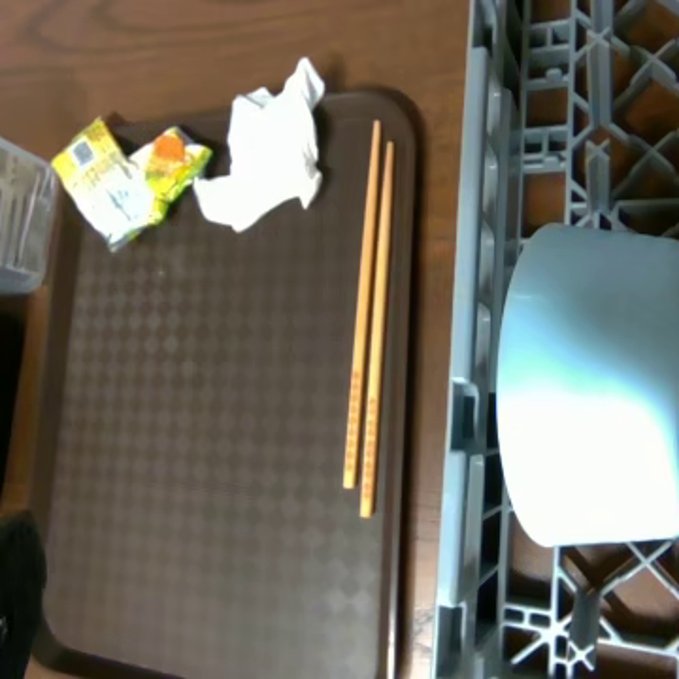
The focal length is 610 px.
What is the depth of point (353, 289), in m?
0.400
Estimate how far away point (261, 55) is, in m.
0.460
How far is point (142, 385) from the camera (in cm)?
45.3
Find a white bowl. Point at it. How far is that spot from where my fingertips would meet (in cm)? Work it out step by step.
Where the fingertips would meet: pixel (366, 561), depth ~ 9.5 cm
White bowl: pixel (610, 361), depth ~ 17.2 cm
Forward = object depth - fingertip depth = 17.2 - 9.5 = 7.7 cm
Right of the fingertips ~ 6.9 cm
Down from the fingertips ~ -2.8 cm
Straight-line distance = sqrt(forward**2 + right**2 + down**2) = sqrt(7.7**2 + 6.9**2 + (-2.8)**2) = 10.7 cm
